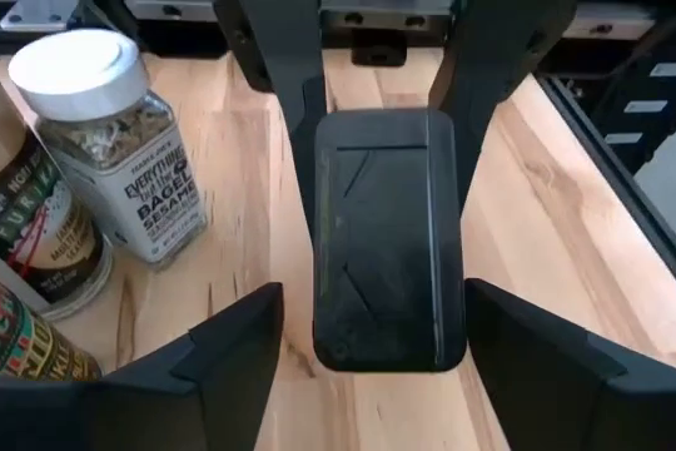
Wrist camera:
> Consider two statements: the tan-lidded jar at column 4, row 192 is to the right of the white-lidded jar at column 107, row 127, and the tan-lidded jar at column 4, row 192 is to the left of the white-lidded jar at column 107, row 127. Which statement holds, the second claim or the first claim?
the second claim
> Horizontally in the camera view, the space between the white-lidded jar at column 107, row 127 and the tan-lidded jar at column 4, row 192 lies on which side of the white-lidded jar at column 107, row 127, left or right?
left
